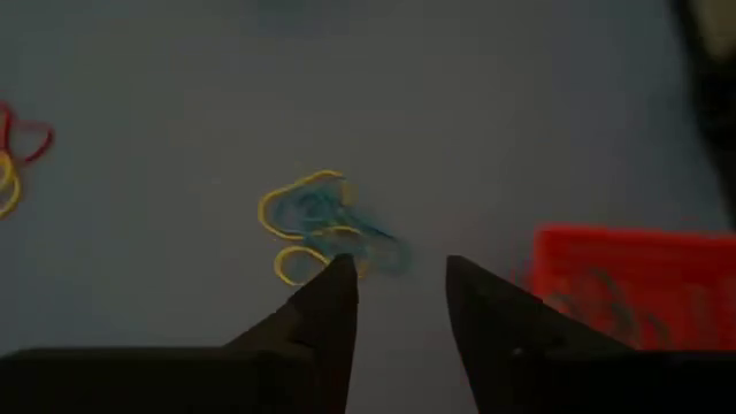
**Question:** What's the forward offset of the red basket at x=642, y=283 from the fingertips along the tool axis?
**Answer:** 10.2 cm more.

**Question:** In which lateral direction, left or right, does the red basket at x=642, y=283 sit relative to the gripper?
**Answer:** For the red basket at x=642, y=283, it's right.

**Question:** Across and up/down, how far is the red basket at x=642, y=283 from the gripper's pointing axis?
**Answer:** It's 15.6 cm to the right and 6.4 cm down in the gripper's frame.

